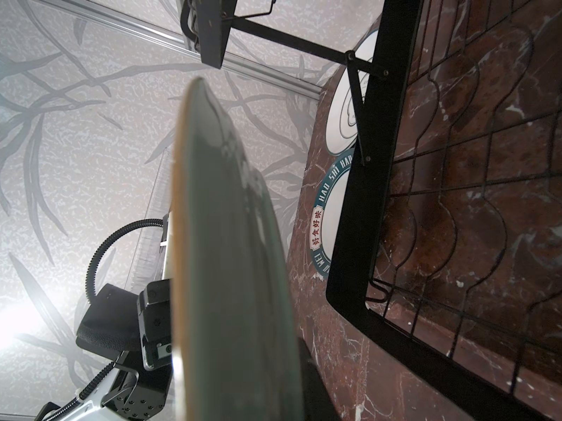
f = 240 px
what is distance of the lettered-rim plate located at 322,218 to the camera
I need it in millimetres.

473mm

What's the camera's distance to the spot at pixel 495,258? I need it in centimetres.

18.7cm

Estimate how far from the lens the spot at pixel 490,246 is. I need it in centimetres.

19.2cm

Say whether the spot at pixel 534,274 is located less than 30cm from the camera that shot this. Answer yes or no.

yes

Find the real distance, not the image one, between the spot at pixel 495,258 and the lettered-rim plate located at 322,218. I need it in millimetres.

298mm

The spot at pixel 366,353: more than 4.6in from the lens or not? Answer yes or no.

yes

